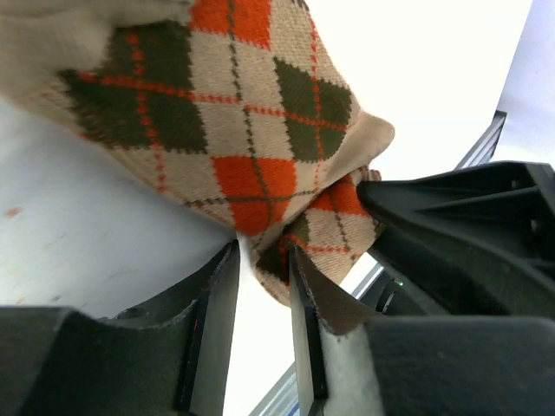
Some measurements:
> What's the depth of point (241,151) in this frame?
About 11.3 centimeters
> Let me know the depth of the sock seen at (234,113).
About 10.5 centimeters
> What's farther from the viewpoint: point (486,27) or point (486,122)?
Point (486,122)
> Can you tell if point (540,125) is more than 100 centimeters away from the camera? (Y/N)
N
> What is the Euclidean distance between the sock seen at (234,113) and point (241,151)?
About 1.3 centimeters
> For the log: distance between point (383,27) and point (486,27)?
About 16.3 centimeters
> Could you tell me how far apart point (486,122) and point (339,303) really are?
About 41.9 centimeters
> Give me the range from the camera to point (383,27).
About 15.9 centimeters
